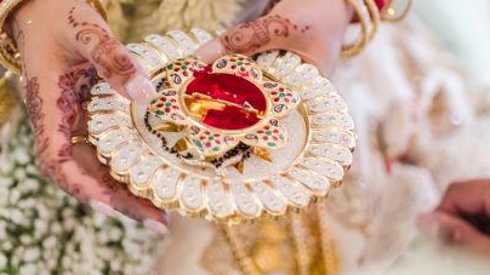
<question>Which is closer to the camera if you compare pixel (237, 262) and pixel (200, 190)?</question>
<answer>pixel (200, 190)</answer>
<question>Estimate the real-world distance between the white beaded plate seen at (226, 131) and pixel (58, 78). Answer in centimetres. Roughly is fine. Write numbers in words.</question>
<answer>ten centimetres</answer>
<question>What is the true 3D distance from pixel (200, 190) to pixel (237, 262) (centimetres)? Roughly is fine. Write numbers in words.</question>
<answer>seventeen centimetres</answer>
